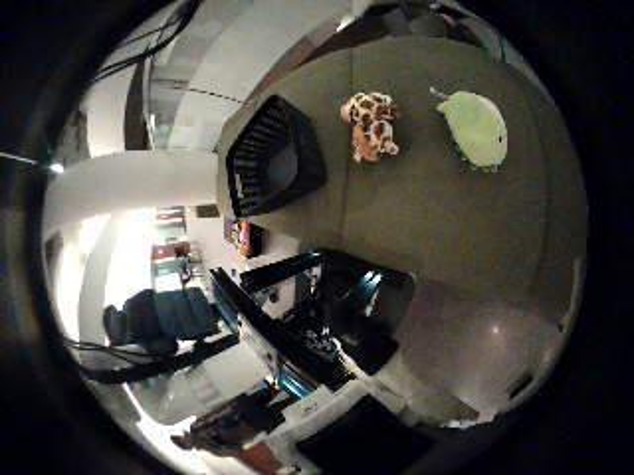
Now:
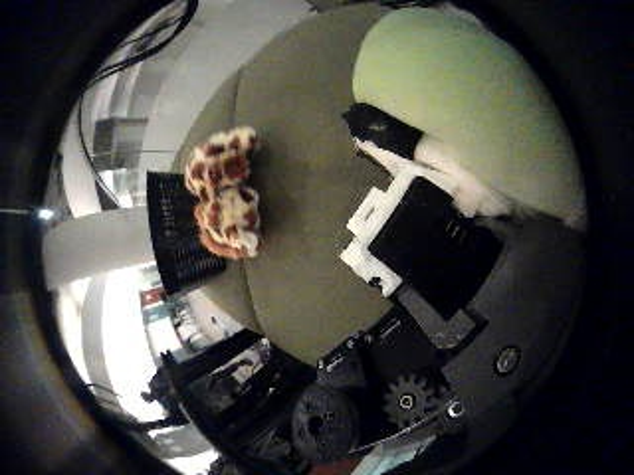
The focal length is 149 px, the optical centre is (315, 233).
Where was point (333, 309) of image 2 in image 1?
[422, 200]
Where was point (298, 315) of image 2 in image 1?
[393, 210]
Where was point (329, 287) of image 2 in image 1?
[422, 186]
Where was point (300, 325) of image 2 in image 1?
[392, 218]
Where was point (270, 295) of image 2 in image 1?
[371, 198]
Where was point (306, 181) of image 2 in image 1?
[416, 132]
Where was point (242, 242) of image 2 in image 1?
[393, 145]
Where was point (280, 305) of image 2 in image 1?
[379, 205]
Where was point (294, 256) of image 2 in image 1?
[402, 168]
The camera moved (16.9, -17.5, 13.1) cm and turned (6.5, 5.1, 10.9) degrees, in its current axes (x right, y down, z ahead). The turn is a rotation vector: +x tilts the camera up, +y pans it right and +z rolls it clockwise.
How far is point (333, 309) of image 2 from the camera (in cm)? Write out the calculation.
Match in image 1: (422, 200)
Lens distortion: too large to triangulate
Depth by eye: about 17.4 cm
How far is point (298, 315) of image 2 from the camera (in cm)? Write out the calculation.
Match in image 1: (393, 210)
Lens distortion: too large to triangulate
Depth by eye: about 21.1 cm
